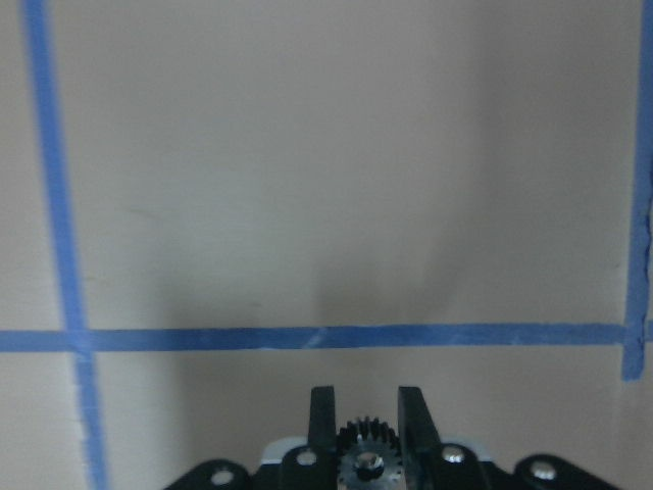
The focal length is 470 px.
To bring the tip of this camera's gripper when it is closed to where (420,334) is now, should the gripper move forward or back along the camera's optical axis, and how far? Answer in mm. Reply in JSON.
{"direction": "forward", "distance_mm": 89}

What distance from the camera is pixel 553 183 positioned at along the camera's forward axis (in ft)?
0.77

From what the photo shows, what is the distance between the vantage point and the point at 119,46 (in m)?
0.23

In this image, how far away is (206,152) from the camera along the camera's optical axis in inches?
9.25

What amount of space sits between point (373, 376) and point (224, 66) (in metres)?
0.17

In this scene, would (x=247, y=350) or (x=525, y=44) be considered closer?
(x=525, y=44)

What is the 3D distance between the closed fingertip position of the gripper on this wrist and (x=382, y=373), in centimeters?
9.6

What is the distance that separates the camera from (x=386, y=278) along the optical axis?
24.5cm

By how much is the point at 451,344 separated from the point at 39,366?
221 millimetres

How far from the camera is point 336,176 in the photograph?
0.776 ft

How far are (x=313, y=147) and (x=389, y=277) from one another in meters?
0.08

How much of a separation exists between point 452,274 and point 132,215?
0.546 ft

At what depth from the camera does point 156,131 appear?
0.23 meters

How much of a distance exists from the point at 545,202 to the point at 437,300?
0.07 meters

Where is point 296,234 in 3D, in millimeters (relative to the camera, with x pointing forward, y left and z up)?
(242, 17, 6)

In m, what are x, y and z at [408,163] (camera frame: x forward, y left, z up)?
(0.235, -0.039, 0.041)

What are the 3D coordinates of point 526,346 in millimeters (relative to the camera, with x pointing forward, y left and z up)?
(250, -104, -53)

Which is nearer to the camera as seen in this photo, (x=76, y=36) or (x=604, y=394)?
(x=76, y=36)

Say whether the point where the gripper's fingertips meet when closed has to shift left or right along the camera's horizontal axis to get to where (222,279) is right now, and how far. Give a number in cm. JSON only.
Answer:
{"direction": "left", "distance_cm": 6.8}

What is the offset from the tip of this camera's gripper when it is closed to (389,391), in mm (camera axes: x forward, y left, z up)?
(96, -20, -21)

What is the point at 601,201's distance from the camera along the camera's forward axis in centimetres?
23.7

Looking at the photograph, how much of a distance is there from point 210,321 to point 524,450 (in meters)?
0.19

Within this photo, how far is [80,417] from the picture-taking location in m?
0.26

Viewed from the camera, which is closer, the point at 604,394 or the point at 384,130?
the point at 384,130

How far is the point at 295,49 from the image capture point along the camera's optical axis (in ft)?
0.74
